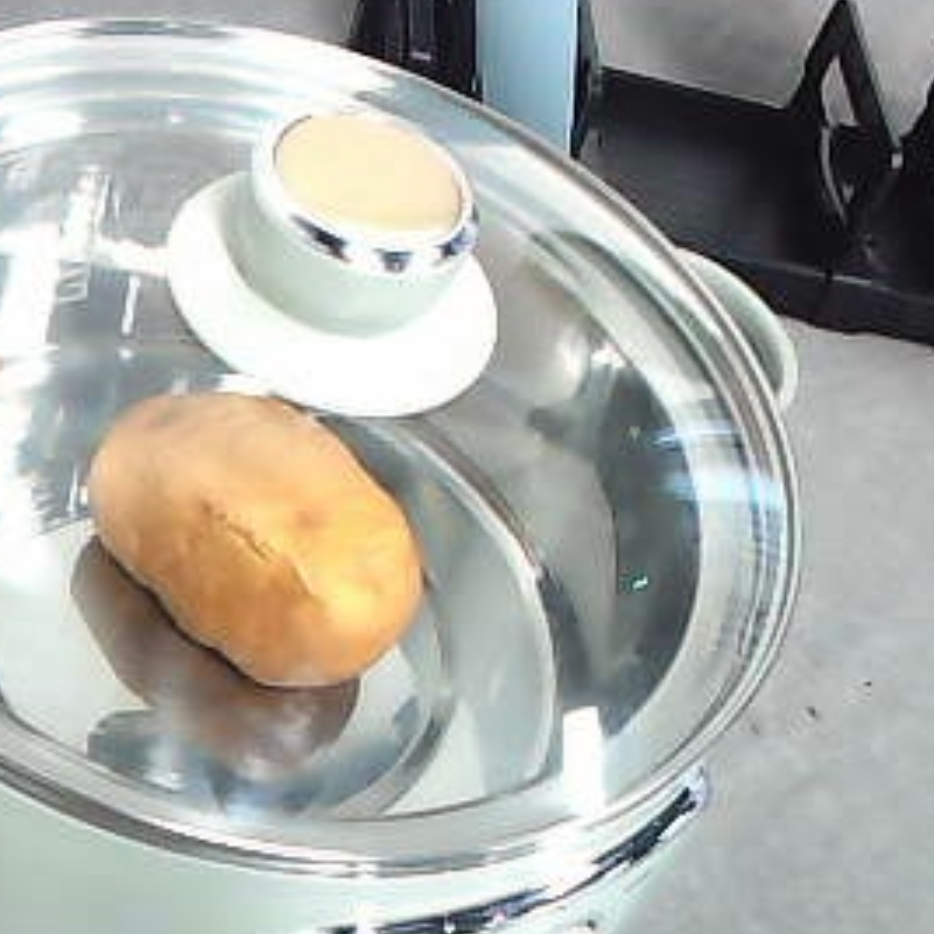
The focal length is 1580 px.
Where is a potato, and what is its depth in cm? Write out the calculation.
Location: (236, 505)
Edges: (138, 405), (375, 657)
Size in the image = sqrt((375 - 138)^2 + (657 - 405)^2) = 346 px
Physical size ≈ 9.0 cm
Depth = focal length * physical size / size in the image = 1580 * 9.0 / 346 = 41.1 cm
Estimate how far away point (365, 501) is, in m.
0.394
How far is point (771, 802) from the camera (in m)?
0.507
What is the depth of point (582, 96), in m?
0.554
